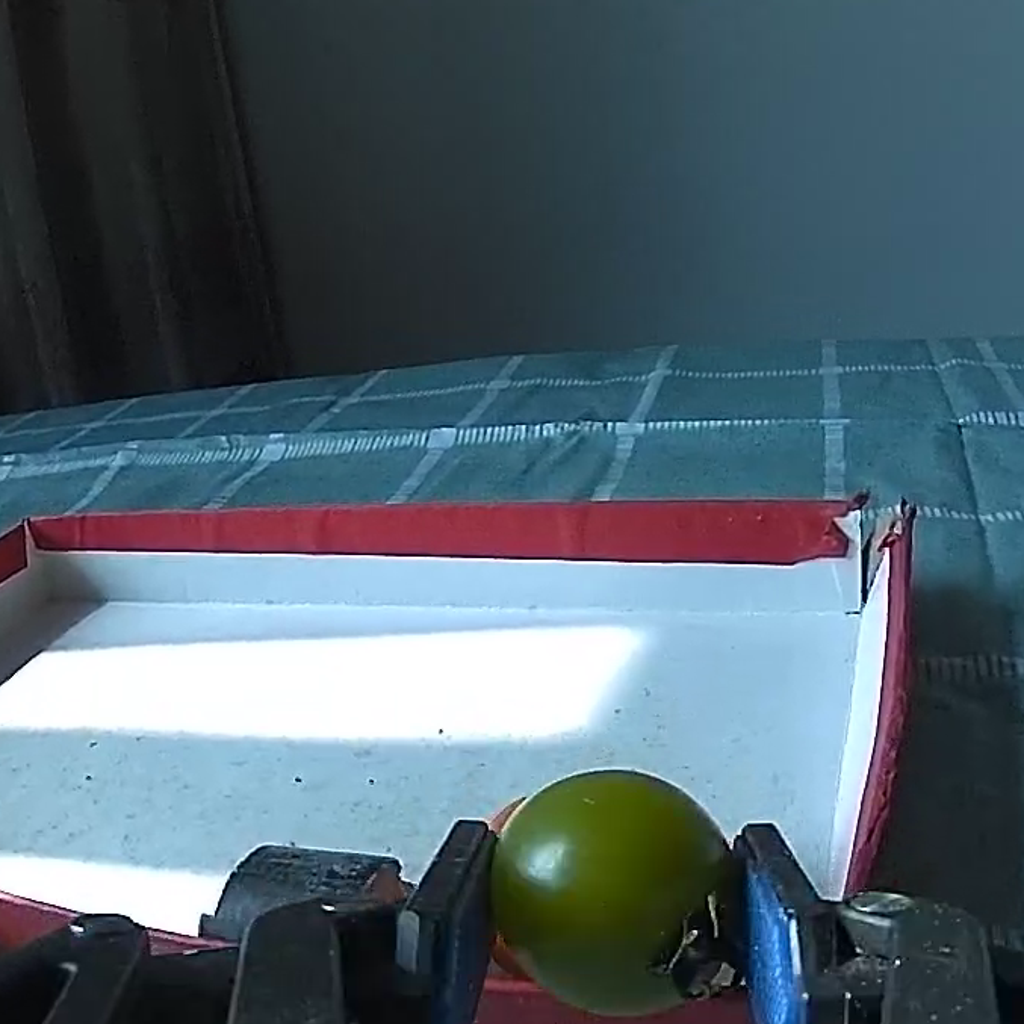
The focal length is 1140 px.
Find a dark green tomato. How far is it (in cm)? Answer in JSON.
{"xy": [604, 864], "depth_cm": 12.2}
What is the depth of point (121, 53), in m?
1.12
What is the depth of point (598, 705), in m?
0.30
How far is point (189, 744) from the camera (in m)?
0.30
